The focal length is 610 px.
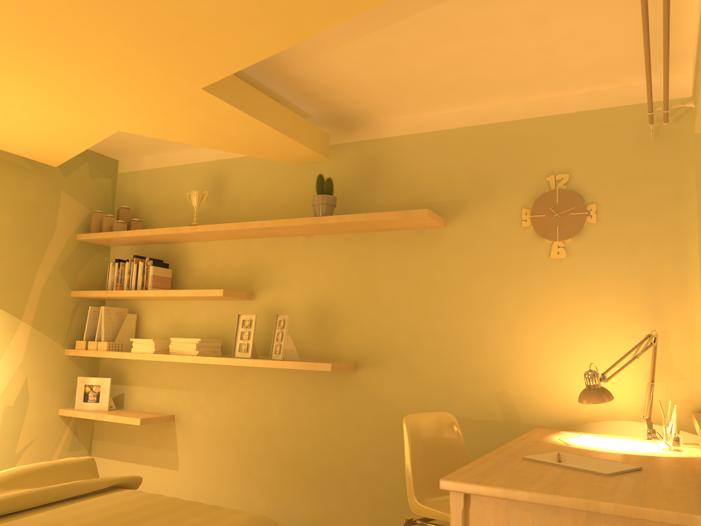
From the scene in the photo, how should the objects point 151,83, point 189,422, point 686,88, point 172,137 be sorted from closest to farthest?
point 151,83
point 686,88
point 172,137
point 189,422

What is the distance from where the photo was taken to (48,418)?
403cm

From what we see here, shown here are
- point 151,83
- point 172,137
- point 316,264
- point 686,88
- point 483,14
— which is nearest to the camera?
point 483,14

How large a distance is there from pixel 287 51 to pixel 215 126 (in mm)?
577

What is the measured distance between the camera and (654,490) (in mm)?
1611

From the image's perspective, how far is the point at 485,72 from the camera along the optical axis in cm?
292

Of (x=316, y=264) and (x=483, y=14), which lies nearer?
(x=483, y=14)

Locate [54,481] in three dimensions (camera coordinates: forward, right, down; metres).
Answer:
(2.62, -1.28, 0.94)

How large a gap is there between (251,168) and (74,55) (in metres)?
1.70

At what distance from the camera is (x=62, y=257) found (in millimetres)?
4161

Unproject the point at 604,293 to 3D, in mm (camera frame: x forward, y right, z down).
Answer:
(2924, 1225, 147)

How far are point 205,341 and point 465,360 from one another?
5.20 feet

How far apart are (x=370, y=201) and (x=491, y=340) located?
1.07 m

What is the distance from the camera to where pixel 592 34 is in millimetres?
2543

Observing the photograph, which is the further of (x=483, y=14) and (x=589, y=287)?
(x=589, y=287)

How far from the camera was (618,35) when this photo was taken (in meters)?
2.54

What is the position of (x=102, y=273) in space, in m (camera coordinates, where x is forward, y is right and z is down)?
(4.45, -1.82, 0.08)

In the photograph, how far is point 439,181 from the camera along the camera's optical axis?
11.1ft

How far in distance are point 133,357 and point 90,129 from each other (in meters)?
1.46

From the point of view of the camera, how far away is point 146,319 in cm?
426

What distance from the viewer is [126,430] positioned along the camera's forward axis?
4.20 metres

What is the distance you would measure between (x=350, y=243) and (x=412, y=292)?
19.7 inches

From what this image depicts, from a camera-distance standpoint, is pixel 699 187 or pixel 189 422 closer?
pixel 699 187
